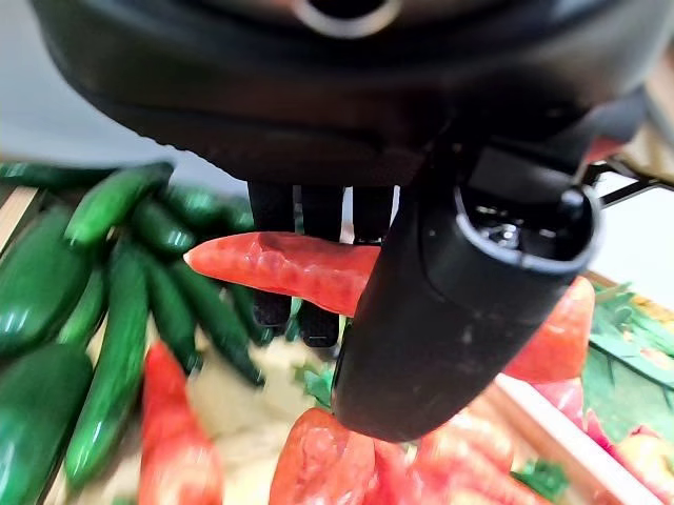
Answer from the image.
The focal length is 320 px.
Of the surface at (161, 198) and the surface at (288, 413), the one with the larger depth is the surface at (161, 198).
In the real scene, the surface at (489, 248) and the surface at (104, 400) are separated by 227mm, point to point.
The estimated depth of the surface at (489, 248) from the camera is 52mm.
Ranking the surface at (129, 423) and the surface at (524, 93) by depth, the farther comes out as the surface at (129, 423).
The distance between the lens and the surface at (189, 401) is 213mm.
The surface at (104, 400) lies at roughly 185mm from the camera.
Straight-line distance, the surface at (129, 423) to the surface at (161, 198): 244mm.
